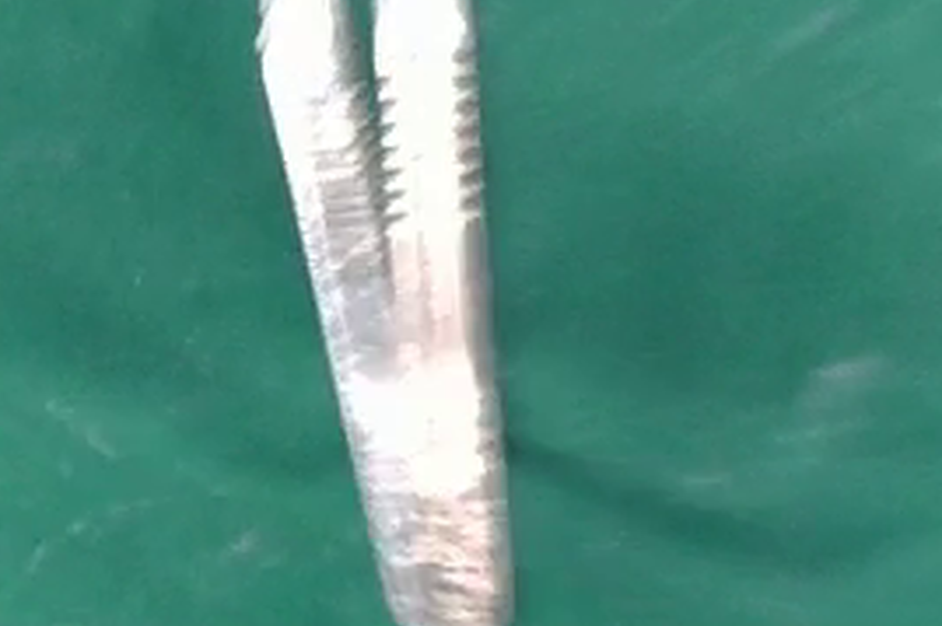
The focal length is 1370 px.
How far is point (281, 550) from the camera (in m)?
0.206
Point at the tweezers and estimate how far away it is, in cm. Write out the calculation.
Position in the image: (383, 190)
Opposite edges: (283, 157), (477, 133)
Span in pixels = sqrt((477 - 283)^2 + (157 - 133)^2) = 195 px
Physical span: about 2.5 cm
Depth = focal length * physical span / span in pixels = 1370 * 2.5 / 195 = 17.6 cm
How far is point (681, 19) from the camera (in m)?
0.160
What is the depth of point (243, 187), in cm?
17.3
